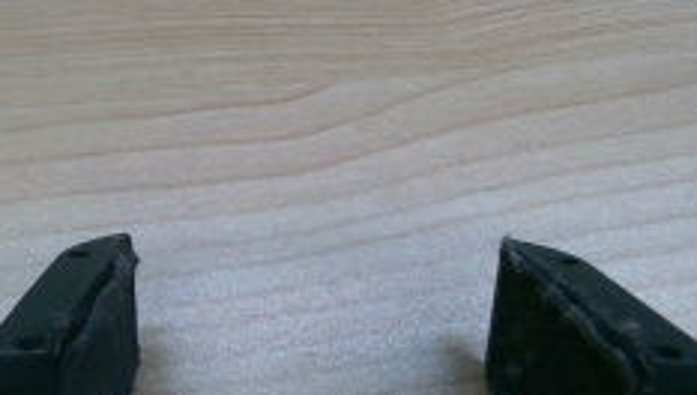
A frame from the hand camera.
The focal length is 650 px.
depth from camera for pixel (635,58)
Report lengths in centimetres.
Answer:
16
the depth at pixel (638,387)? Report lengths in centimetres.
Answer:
7
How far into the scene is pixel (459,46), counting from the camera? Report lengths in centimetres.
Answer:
15
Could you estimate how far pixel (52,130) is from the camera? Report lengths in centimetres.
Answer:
13
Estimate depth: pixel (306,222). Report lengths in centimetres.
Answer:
12
